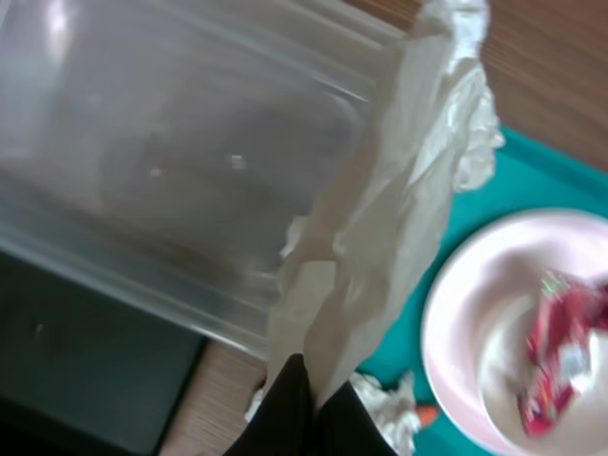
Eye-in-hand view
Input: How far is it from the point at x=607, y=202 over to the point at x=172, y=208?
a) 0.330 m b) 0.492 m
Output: a
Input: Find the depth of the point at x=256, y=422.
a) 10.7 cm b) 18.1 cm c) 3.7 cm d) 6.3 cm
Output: d
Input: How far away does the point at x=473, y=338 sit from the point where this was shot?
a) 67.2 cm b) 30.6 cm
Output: b
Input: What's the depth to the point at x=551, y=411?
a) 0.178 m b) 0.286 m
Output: b
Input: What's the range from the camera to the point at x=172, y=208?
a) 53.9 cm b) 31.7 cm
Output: b
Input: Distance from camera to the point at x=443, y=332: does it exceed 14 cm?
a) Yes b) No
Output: a
